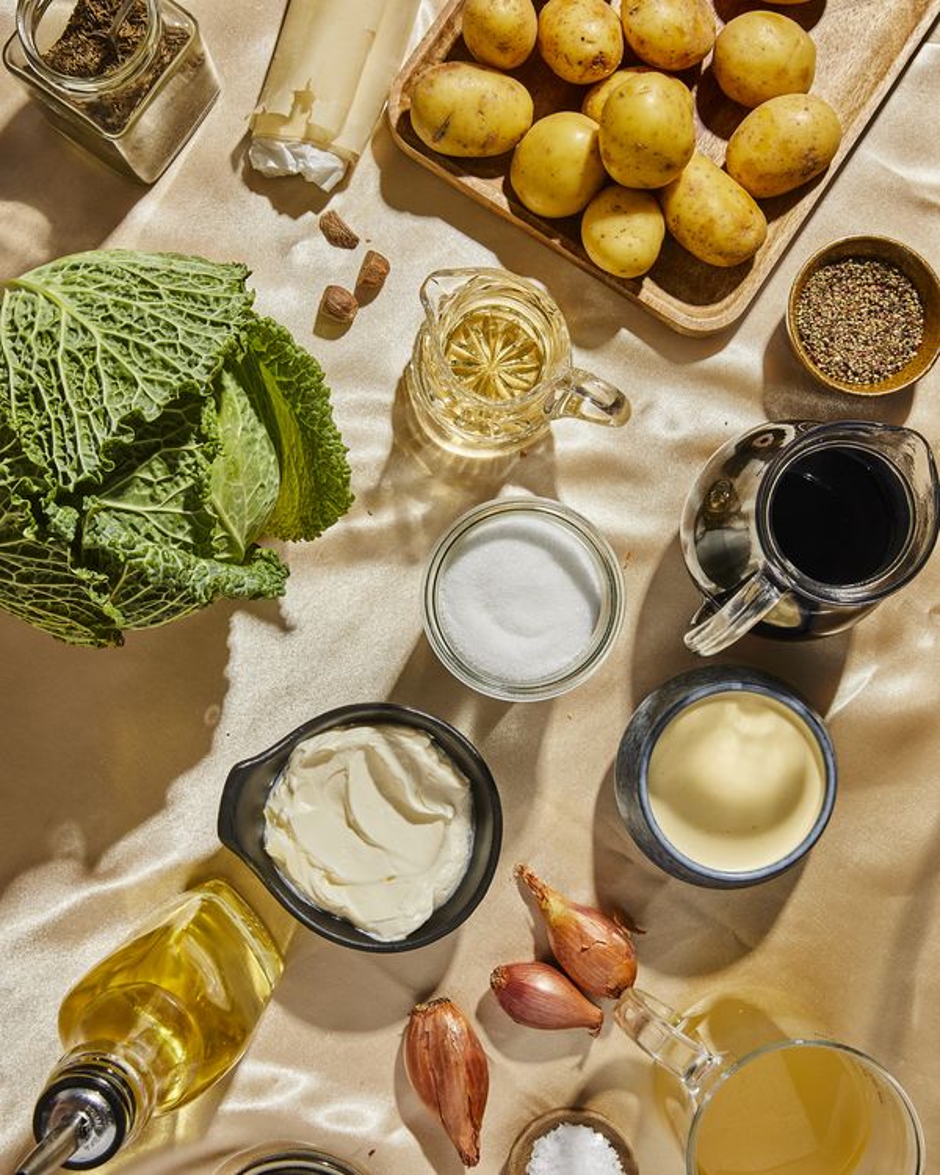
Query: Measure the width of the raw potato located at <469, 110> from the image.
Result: 48 millimeters
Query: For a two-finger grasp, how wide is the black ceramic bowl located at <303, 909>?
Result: 123 millimeters
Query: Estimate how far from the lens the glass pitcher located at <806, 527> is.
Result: 865 millimeters
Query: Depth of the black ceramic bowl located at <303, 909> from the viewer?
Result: 881 millimeters
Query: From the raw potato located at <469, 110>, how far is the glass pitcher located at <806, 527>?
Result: 277 millimeters
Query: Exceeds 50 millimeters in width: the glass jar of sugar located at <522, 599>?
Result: Yes
